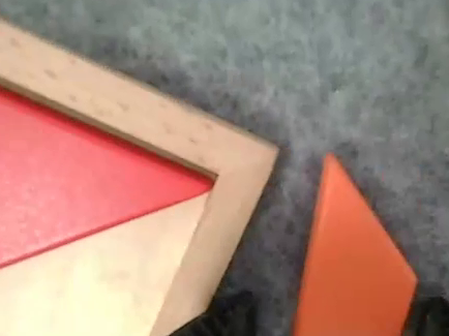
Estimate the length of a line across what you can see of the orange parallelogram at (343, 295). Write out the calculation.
Physical span ≈ 2.7 cm
Endpoints: (301, 287), (410, 309)
Span in pixels = √((410 − 301)² + (309 − 287)²) = 111 px
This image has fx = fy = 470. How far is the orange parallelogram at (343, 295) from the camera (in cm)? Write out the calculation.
Distance from the camera = focal length × physical span / span in pixels = 470 × 2.7 / 111 = 11.4 cm
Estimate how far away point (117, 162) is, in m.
0.10
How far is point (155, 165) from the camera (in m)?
0.10
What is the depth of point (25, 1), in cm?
9.7
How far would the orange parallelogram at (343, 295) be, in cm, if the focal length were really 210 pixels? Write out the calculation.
Distance from the camera = focal length × physical span / span in pixels = 210 × 2.7 / 111 = 5.1 cm
